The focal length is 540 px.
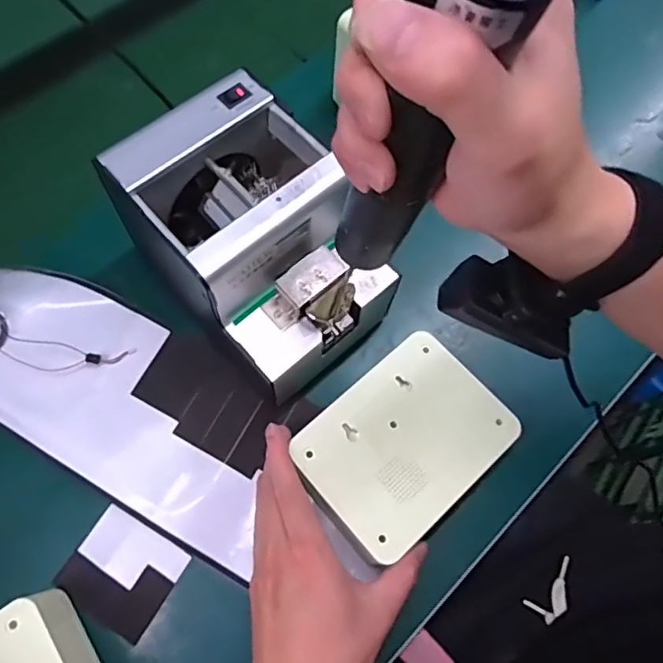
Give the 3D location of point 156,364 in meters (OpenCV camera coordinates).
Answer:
(-0.147, 0.027, 0.439)

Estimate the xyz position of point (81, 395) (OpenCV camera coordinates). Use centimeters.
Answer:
(-20.2, 5.1, 42.1)

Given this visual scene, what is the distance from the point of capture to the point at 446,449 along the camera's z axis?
377 millimetres

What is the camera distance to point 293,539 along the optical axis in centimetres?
33.7

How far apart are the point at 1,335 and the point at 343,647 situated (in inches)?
13.73

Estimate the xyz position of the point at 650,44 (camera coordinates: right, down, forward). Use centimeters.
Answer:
(41.0, -37.3, 71.1)

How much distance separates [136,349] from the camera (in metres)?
0.44

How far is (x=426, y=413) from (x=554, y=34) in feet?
0.85

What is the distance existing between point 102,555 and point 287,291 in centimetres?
23.3

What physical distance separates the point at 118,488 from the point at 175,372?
9.8 cm

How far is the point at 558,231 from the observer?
8.51 inches

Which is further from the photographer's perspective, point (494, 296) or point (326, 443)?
point (326, 443)

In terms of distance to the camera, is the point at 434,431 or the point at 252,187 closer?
the point at 434,431

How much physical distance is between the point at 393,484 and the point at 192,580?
6.30 inches

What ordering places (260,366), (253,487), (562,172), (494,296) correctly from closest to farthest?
(562,172), (494,296), (260,366), (253,487)

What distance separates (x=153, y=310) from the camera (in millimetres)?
453

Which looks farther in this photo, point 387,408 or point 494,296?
point 387,408

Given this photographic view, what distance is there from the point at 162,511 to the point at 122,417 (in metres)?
0.08

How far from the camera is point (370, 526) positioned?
1.166 ft

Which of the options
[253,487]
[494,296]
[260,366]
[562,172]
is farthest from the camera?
[253,487]

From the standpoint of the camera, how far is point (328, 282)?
1.196 ft

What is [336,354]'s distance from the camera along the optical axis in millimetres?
425

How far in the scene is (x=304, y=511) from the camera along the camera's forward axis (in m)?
0.34
